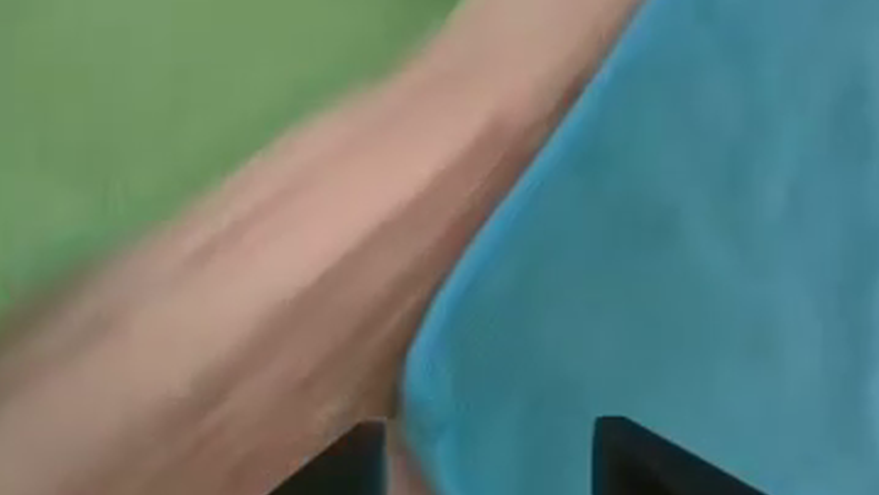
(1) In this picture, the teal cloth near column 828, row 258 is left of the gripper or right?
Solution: right
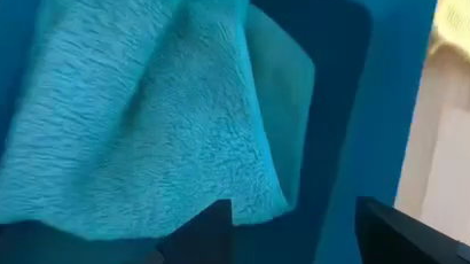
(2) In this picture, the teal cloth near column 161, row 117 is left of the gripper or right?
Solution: left
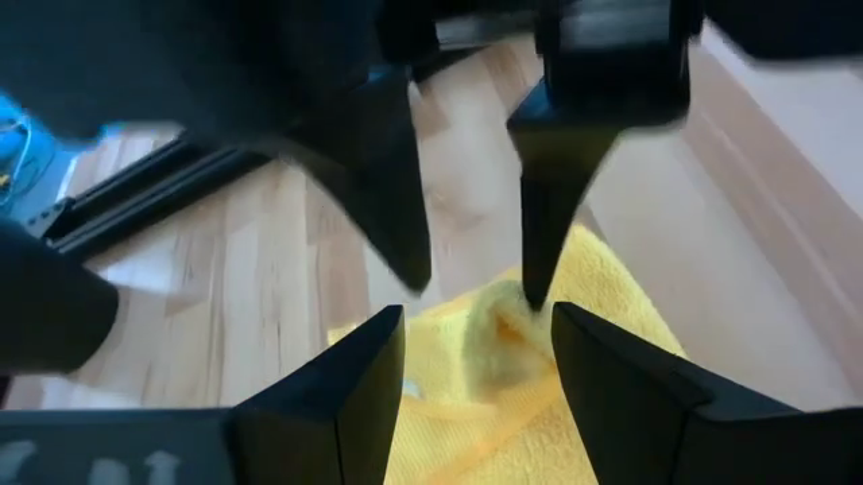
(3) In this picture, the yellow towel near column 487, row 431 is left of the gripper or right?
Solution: right
